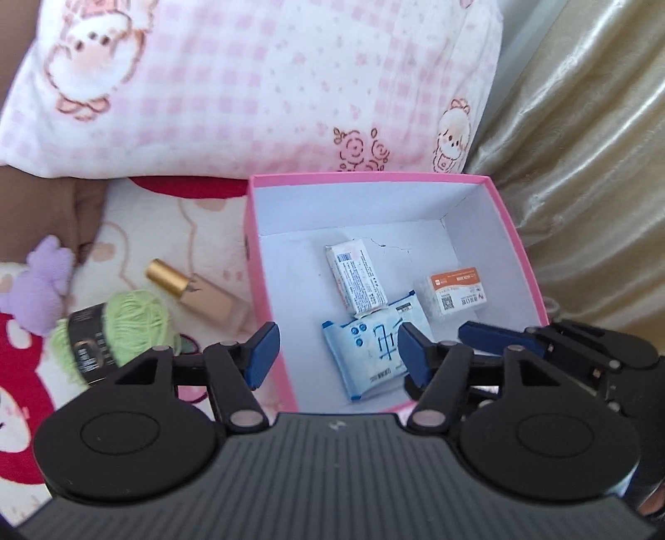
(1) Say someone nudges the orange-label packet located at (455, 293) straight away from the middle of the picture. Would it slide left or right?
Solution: right
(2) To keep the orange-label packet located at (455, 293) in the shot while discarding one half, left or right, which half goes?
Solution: left
